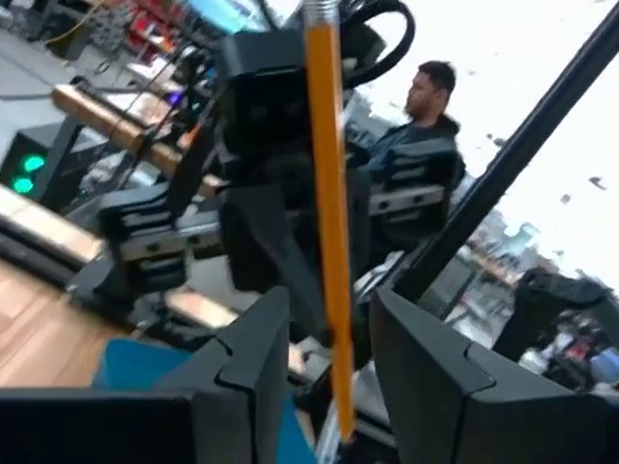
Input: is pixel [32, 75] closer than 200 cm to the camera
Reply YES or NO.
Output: NO.
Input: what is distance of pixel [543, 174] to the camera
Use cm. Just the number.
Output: 357.6
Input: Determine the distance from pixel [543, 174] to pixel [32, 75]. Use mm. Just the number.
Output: 4649
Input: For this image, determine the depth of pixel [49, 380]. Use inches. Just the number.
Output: 17.8
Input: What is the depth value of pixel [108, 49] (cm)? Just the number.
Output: 426.0
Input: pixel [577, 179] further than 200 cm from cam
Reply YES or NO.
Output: YES.
